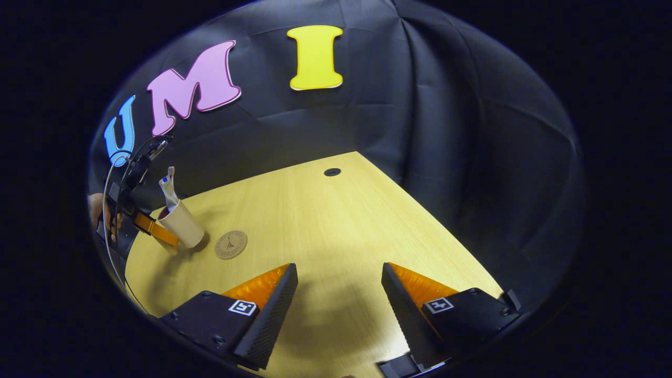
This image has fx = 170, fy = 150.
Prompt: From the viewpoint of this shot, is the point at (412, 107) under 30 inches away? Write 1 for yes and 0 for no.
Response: 1

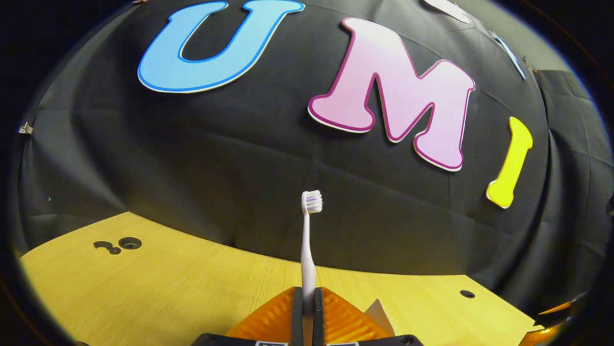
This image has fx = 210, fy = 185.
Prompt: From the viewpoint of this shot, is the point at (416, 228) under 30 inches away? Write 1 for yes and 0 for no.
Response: 1

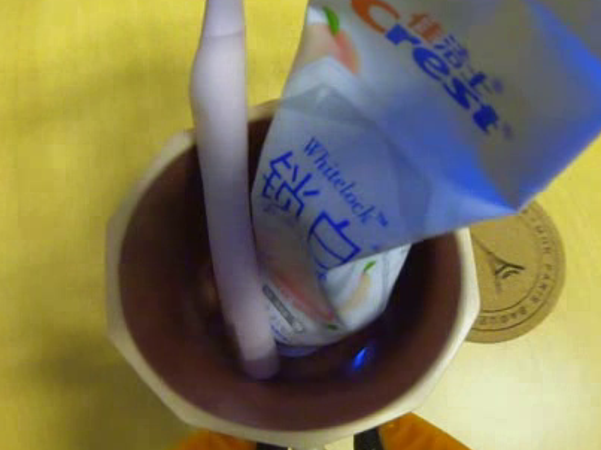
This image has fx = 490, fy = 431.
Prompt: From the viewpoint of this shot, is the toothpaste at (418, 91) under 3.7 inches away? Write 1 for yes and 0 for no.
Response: 1

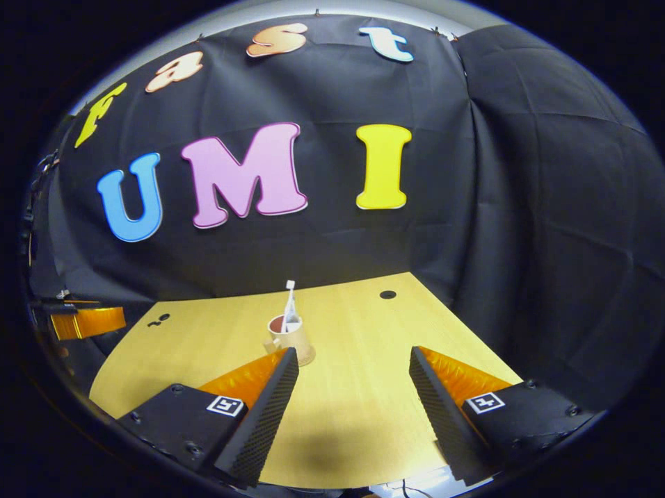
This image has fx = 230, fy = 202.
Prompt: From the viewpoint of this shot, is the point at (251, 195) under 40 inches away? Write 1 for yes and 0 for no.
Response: 1

